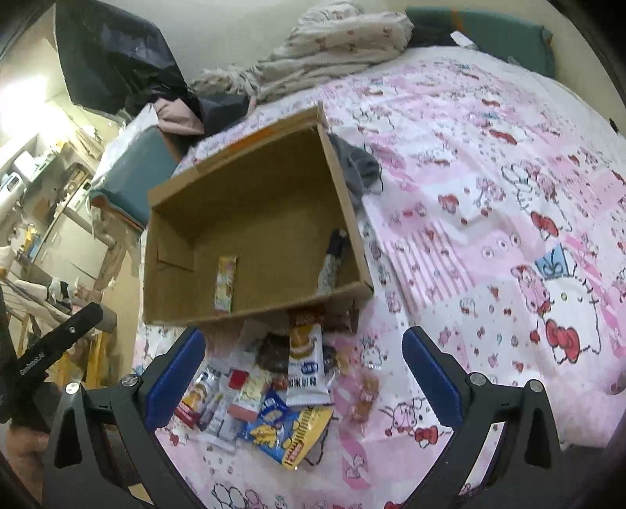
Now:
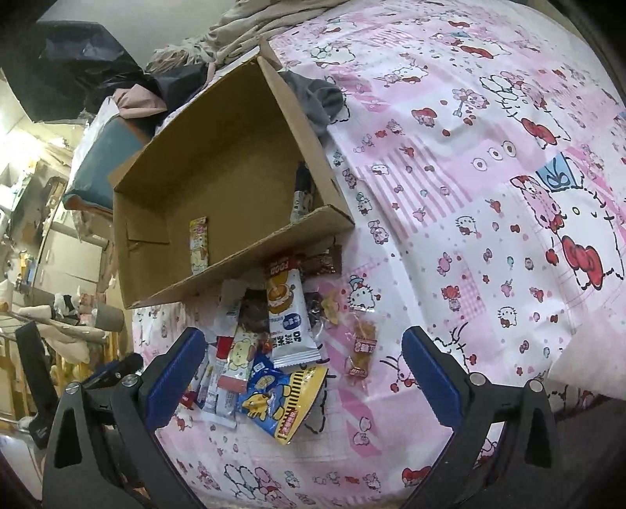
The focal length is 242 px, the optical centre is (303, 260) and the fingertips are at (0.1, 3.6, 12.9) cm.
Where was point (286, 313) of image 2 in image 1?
[306, 360]
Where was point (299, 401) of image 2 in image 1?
[306, 436]
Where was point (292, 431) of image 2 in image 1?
[298, 460]
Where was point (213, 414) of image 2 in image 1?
[215, 436]
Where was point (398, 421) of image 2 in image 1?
[387, 461]
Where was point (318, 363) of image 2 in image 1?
[324, 405]
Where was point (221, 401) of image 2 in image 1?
[225, 426]
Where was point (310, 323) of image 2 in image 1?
[324, 371]
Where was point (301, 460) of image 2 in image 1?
[294, 487]
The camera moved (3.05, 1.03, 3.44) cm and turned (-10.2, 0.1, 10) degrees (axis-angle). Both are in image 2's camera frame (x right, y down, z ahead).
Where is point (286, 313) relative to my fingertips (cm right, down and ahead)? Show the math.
In image 1: (306, 360)
Lens distortion: small
Without the rotation = (306, 360) rotated by (10.2, -0.1, -10) degrees = (318, 311)
Disparity in x = 318 − 286 = 32 px
Pixels from centre = 318 − 303 = 15 px
Depth = (focal length × move right − pixels from centre × move ahead) ÷ disparity = (242 × 3.05 − 15 × 3.44) ÷ 32 = (738.1 − 51.6) ÷ 32 = 686.5 ÷ 32 = 21.5 cm
Right of the camera = (x − centre x) × depth ÷ focal length = (286 − 303) × 21.5 ÷ 242 = -1.5 cm
Down from the camera = (y − centre y) × depth ÷ focal length = (313 − 260) × 21.5 ÷ 242 = 4.7 cm
Offset = (right, down, depth) − fingertips = (-1.5, 4.7, 21.5) − (0.1, 3.6, 12.9) = (-1.6, 1.1, 8.6) cm
Is that point where the fingertips would close? no
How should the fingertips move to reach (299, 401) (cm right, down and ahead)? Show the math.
In image 1: (306, 436)
Lens distortion: too large to triangulate
Depth by eye ≈ 16.7 cm
Right of the camera ≈ -0.3 cm
Down from the camera ≈ 11.1 cm
Offset = (right, down, depth) − fingertips = (-0.3, 11.1, 16.7) − (0.1, 3.6, 12.9) = (-0.4, 7.5, 3.8) cm
Is that point where the fingertips would close? no
